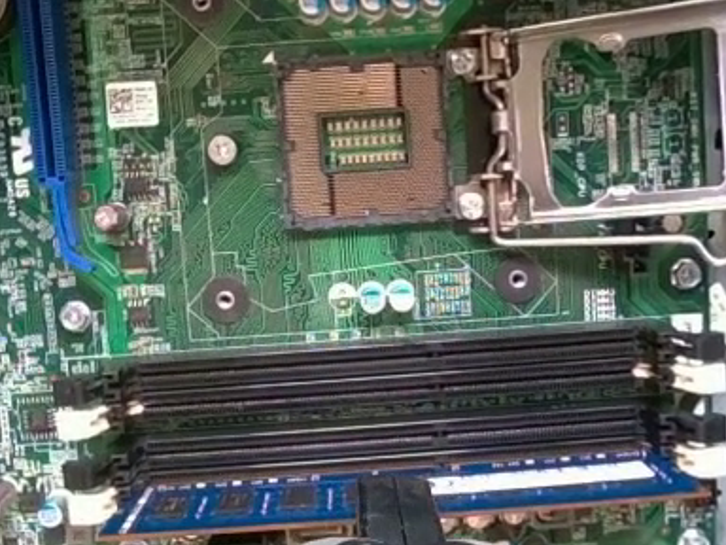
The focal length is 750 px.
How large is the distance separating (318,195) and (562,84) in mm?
68

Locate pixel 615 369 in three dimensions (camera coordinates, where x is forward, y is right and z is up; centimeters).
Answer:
(19.2, 6.4, -2.5)

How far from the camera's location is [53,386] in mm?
174

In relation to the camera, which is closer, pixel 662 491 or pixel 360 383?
pixel 662 491

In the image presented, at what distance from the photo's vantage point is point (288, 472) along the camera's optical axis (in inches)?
7.46

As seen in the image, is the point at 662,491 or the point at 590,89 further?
the point at 590,89

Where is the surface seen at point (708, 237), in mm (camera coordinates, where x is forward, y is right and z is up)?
(196, 90, 9)

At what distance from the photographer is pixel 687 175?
0.192 metres

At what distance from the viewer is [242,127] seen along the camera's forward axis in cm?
18.8

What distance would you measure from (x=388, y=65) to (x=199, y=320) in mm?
81

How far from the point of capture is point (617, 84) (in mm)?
190

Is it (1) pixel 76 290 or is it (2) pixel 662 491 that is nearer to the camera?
(2) pixel 662 491

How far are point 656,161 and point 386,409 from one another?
9.4 cm

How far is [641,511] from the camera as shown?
0.660 feet

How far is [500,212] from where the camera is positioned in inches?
7.38

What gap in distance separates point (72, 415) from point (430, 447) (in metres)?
0.088

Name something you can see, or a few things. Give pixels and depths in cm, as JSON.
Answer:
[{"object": "ram", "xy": [530, 481], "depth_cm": 17.6}]

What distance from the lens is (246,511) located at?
17.1 cm
